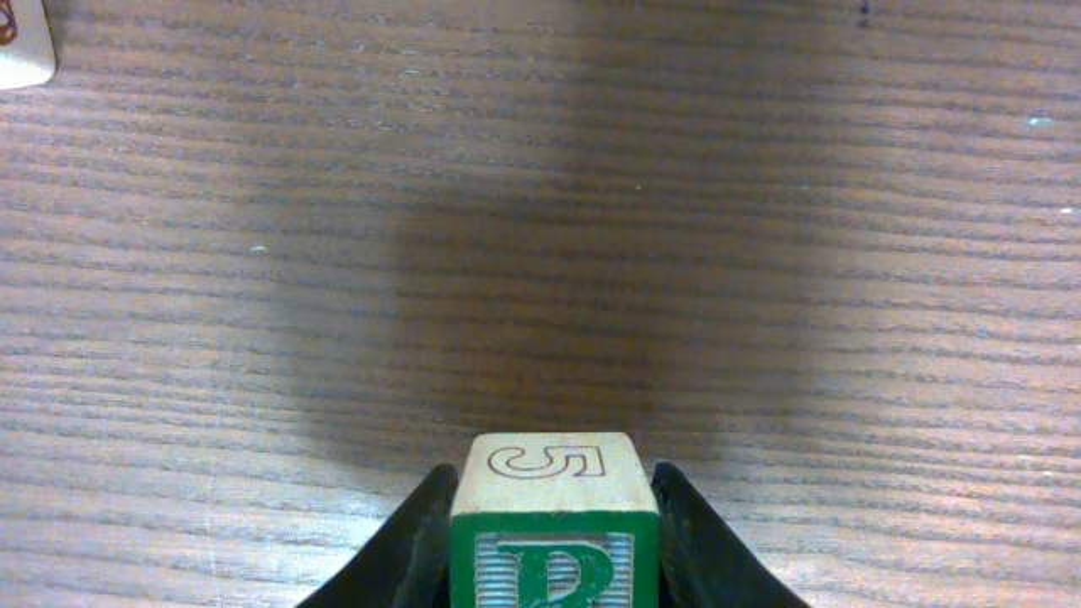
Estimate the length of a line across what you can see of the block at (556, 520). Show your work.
Physical size: about 2.8 cm
Edges: (451, 520), (659, 520)
Apparent size = 659 - 451 = 208 px
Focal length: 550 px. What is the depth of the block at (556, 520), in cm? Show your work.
Distance = focal length * physical size / apparent size = 550 * 2.8 / 208 = 7.4 cm
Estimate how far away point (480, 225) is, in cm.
10.0
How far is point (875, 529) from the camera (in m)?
0.110
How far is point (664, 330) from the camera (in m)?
0.104
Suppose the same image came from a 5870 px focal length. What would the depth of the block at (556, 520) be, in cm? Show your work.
Distance = focal length * physical size / apparent size = 5870 * 2.8 / 208 = 79.0 cm
